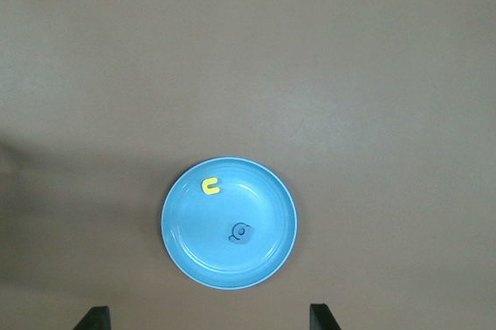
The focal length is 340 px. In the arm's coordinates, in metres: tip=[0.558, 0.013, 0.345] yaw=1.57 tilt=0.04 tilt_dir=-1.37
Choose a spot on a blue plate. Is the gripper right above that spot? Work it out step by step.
Blue plate: at (192, 246)
Spot straight below the gripper: (231, 198)
Error right in the image ≈ -0.061 m
Error up in the image ≈ -0.073 m
Image right, in the arm's axes = (cos(yaw), sin(yaw)) = (cos(1.57), sin(1.57)) = (0.001, 1.000)
Image up, in the arm's axes = (-sin(yaw), cos(yaw)) = (-1.000, 0.001)
Move = error right × image right + error up × image up = -0.061 × (0.001, 1.000) + (-0.073) × (-1.000, 0.001) = (0.073, -0.061) m
Target = tip + move = (0.558, 0.013) + (0.073, -0.061) = (0.631, -0.048) m
Length of the move = √(0.073² + (-0.061)²) = 0.095 m
Lined up (within 0.02 m)? 0.095 ≥ 0.02, so no
